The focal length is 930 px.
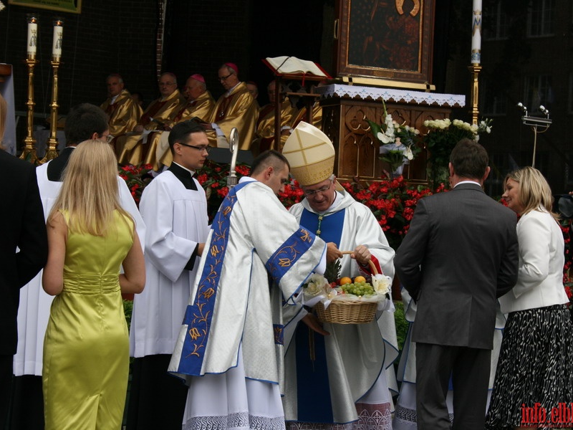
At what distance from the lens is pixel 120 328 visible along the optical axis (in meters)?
4.25

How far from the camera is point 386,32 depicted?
30.3ft

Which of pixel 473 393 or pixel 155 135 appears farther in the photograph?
pixel 155 135

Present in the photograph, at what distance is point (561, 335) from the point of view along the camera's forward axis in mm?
5468

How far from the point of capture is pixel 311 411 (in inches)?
216

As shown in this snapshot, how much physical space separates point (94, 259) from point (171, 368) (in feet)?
3.10

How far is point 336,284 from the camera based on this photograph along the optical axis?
5226mm

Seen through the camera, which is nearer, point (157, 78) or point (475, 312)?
point (475, 312)

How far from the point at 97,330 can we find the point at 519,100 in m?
8.86

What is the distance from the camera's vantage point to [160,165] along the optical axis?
35.0 ft

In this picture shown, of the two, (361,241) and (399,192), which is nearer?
(361,241)

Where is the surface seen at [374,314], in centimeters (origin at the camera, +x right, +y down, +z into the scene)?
(48, 55, 510)

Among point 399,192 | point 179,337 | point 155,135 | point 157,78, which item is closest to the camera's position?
point 179,337

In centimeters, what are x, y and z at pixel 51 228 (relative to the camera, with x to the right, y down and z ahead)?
(-103, 6, 407)

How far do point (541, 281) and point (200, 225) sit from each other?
202cm

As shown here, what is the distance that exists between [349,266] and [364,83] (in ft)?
12.3

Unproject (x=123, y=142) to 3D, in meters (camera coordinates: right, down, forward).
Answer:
(-2.19, -0.98, 12.55)

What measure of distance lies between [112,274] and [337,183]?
2.10m

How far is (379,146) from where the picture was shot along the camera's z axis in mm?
8732

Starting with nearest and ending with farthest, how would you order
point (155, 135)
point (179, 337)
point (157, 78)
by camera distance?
point (179, 337) → point (155, 135) → point (157, 78)

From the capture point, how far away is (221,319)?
484 cm

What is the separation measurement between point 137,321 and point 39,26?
1044 cm

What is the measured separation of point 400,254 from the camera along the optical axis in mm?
5018
